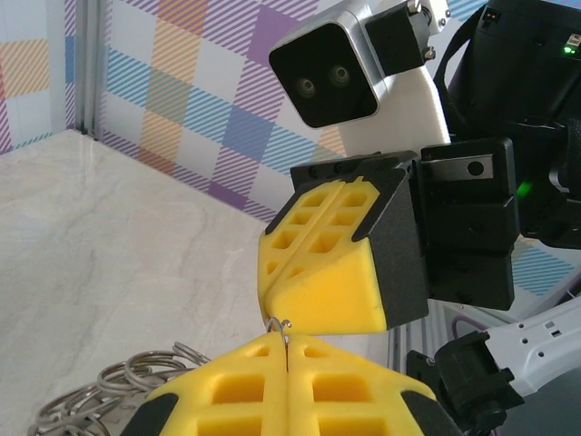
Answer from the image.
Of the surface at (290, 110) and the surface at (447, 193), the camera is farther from the surface at (290, 110).
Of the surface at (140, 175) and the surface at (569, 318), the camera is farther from the surface at (140, 175).
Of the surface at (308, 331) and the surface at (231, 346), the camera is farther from the surface at (231, 346).
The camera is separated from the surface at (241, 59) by sixty-three centimetres.
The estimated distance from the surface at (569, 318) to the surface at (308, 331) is thirty-nine centimetres.
